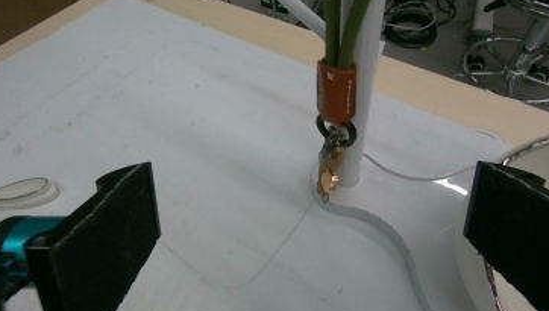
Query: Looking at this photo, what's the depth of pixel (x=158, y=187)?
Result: 30.0cm
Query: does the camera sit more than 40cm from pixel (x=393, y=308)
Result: no
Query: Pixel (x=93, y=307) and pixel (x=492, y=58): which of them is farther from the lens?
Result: pixel (x=492, y=58)
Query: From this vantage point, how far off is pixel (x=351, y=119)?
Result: 20.0cm
